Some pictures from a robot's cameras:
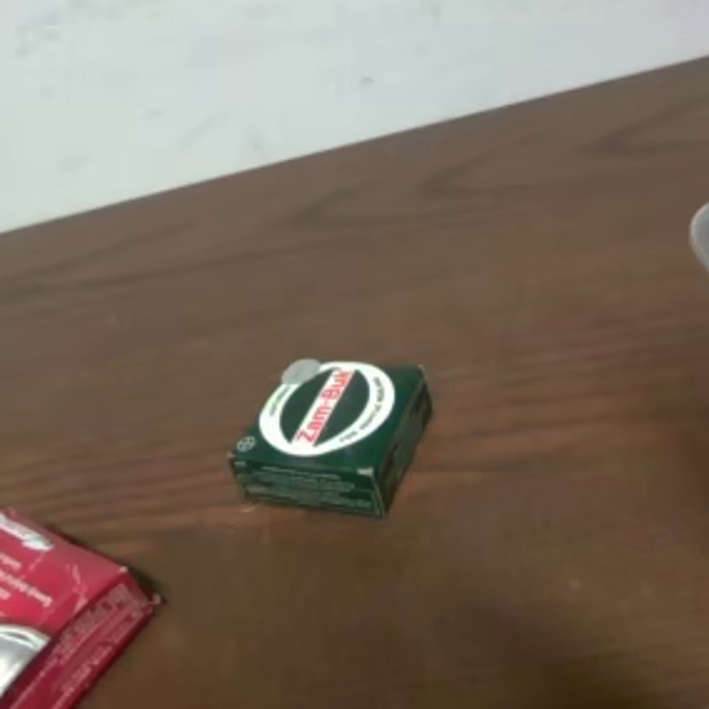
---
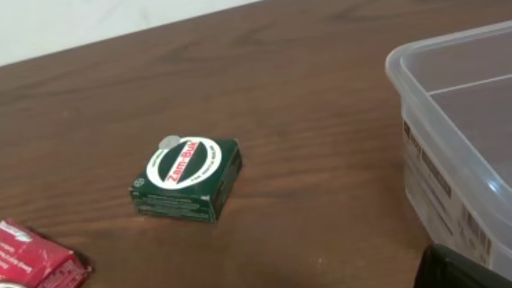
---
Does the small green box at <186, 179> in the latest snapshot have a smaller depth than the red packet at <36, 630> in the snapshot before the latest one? no
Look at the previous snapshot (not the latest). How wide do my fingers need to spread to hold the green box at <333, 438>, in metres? 0.066
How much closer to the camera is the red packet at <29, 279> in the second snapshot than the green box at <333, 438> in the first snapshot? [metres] 0.049
